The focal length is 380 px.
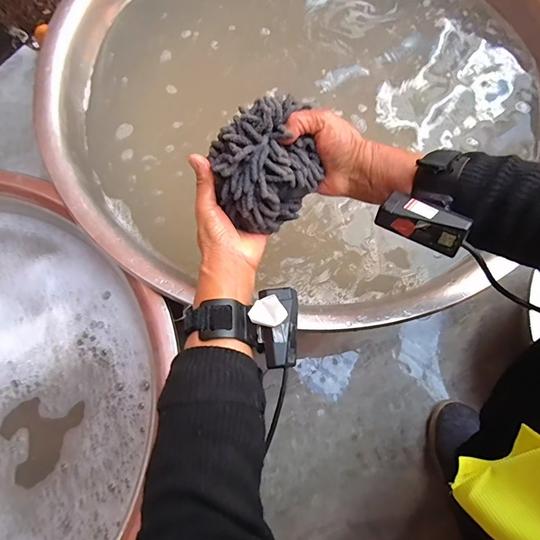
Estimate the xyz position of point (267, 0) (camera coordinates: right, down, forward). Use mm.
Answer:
(-4, -449, 627)

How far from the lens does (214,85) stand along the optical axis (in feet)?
1.899

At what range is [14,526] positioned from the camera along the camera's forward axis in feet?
1.368

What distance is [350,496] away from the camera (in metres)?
0.540

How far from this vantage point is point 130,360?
467 mm

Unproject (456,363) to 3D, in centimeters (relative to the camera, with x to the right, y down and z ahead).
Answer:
(29.7, 15.0, 60.1)

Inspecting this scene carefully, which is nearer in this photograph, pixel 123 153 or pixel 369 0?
pixel 123 153

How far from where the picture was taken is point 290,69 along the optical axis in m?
0.582

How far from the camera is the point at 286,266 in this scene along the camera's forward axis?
46.9 cm

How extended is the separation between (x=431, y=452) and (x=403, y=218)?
1.341 ft

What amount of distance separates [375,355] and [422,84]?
16.94 inches

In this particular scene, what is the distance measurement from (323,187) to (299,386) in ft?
1.089

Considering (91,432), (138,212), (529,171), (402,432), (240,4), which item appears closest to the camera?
(529,171)

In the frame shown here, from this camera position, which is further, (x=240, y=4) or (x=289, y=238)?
(x=240, y=4)

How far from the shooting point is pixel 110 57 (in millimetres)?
600

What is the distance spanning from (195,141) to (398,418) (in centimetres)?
50.7

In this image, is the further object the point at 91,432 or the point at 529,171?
the point at 91,432

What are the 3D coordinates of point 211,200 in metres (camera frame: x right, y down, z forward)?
(-0.057, -0.068, 0.364)

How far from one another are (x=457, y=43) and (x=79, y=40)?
57.5 centimetres

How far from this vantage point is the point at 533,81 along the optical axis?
1.816 ft

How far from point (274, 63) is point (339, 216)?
0.934 ft

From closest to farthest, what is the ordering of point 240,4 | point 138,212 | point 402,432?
1. point 138,212
2. point 402,432
3. point 240,4

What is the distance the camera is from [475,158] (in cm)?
31.8
